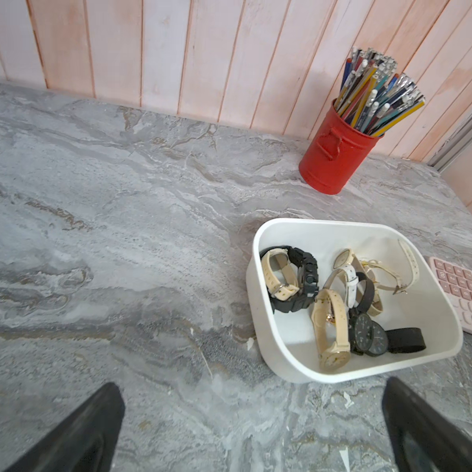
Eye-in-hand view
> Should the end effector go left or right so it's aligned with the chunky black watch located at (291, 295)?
right
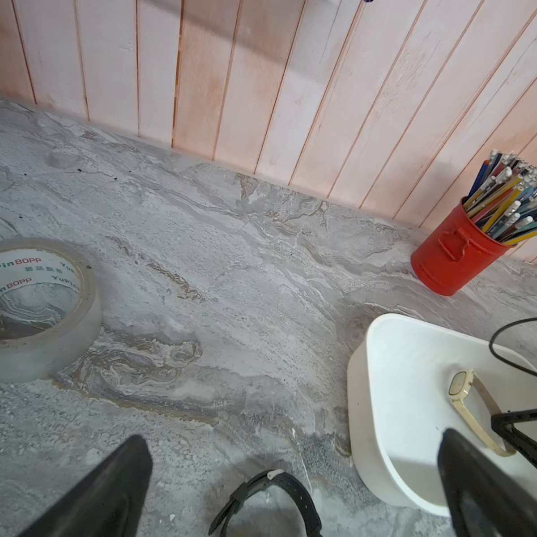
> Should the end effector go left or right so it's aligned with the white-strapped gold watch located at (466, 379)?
right
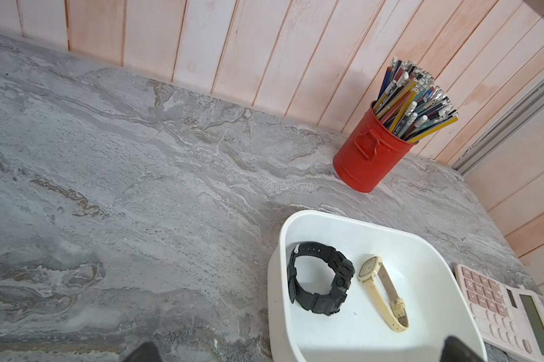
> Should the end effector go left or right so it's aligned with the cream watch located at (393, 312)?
right
